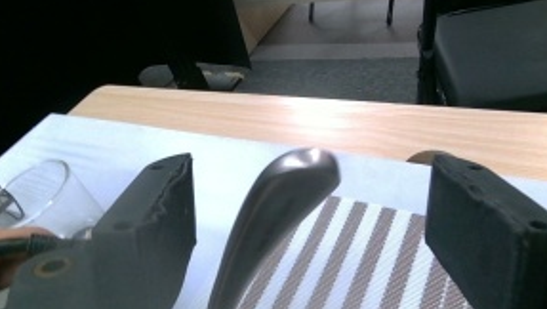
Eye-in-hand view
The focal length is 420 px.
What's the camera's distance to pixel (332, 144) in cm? Close to 40.8 cm.
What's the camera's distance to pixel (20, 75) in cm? Close to 132.2 cm.
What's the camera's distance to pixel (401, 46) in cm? Close to 163.1 cm.
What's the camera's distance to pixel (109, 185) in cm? Close to 44.0 cm.
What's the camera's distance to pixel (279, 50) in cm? Close to 192.0 cm.
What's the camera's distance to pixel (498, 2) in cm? Close to 59.0 cm.
